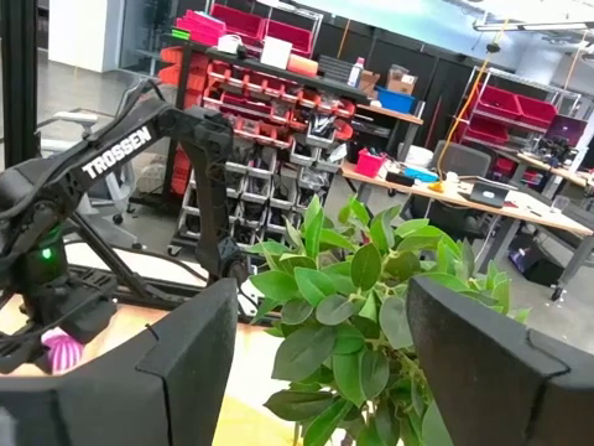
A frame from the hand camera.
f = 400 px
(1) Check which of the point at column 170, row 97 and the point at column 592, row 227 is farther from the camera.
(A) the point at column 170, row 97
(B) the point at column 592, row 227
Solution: B
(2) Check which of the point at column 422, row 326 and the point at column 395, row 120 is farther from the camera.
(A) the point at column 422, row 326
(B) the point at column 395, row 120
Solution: B
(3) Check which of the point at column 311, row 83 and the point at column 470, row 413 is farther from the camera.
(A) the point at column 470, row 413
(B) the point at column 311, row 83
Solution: B
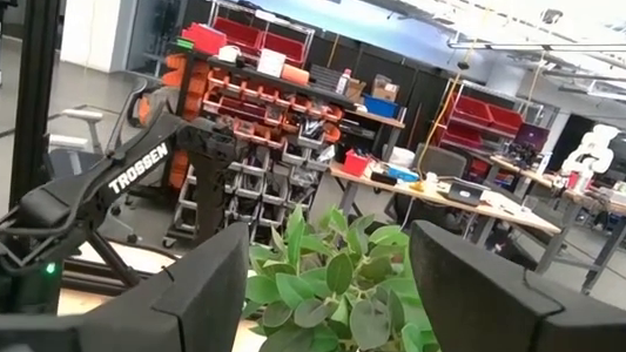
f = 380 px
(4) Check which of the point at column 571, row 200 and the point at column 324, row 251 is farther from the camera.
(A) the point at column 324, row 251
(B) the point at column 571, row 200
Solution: B
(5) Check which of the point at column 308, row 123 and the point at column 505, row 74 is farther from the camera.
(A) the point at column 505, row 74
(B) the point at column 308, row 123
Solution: A
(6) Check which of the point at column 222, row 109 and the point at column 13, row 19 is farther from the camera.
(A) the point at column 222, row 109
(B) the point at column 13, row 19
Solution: B
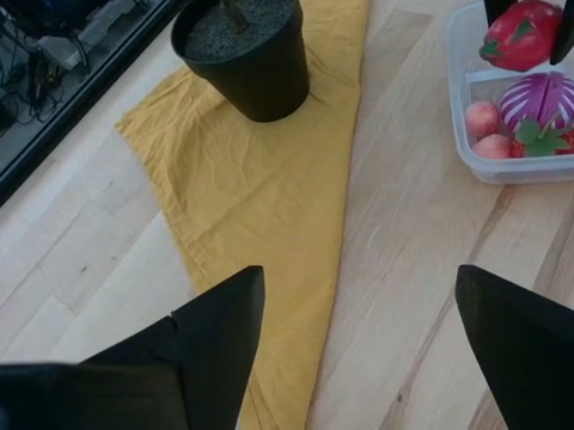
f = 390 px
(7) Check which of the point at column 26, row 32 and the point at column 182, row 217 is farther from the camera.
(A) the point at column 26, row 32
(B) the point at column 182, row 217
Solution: A
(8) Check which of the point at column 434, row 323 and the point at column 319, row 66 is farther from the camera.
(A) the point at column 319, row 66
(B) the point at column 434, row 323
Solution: A
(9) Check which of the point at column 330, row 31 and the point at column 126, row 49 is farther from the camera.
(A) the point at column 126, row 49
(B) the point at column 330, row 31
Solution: A
